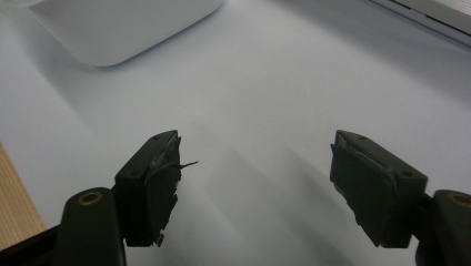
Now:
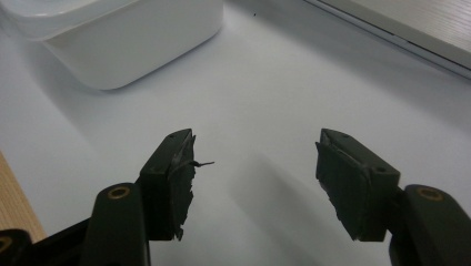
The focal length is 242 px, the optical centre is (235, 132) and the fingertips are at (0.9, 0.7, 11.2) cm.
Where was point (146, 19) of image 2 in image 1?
out of view
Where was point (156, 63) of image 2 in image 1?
[152, 39]
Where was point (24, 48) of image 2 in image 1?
[18, 21]
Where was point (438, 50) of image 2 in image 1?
[460, 25]
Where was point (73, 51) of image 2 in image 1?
[63, 21]
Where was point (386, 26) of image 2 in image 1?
out of view
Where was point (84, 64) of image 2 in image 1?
[76, 37]
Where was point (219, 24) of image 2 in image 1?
[221, 0]
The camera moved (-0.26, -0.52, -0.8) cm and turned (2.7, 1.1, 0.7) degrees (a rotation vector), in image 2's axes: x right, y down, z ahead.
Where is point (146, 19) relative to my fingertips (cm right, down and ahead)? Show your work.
In image 1: out of view, so can't triangulate
Depth: about 13.9 cm
Right of the camera = (x - centre x) * depth / focal length = (146 - 235) * 13.9 / 242 = -5.1 cm
Down from the camera = (y - centre y) * depth / focal length = (19 - 132) * 13.9 / 242 = -6.5 cm
Offset = (right, down, depth) - fingertips = (-5.1, -6.5, 13.9) - (0.9, 0.7, 11.2) = (-6.0, -7.2, 2.7) cm
Between the fingers? no
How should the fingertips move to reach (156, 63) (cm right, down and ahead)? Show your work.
In image 1: (152, 39)
Lens distortion: small
Corrected for the turn = (152, 39) rotated by (-2.7, -1.1, -0.7) degrees = (147, 52)
Disparity in y = 52 - 63 = -11 px
Pixels from centre = 52 - 132 = -80 px
Depth = (focal length * move down - pixels from centre * move ahead) / disparity = (242 * (-0.52) - (-80) * (-0.8)) / (-11) = (-125.84 - 64) / (-11) = -189.84 / (-11) = 17.3 cm
Right of the camera = (x - centre x) * depth / focal length = (156 - 235) * 17.3 / 242 = -5.6 cm
Down from the camera = (y - centre y) * depth / focal length = (63 - 132) * 17.3 / 242 = -4.9 cm
Offset = (right, down, depth) - fingertips = (-5.6, -4.9, 17.3) - (0.9, 0.7, 11.2) = (-6.5, -5.6, 6.1) cm
Between the fingers? no
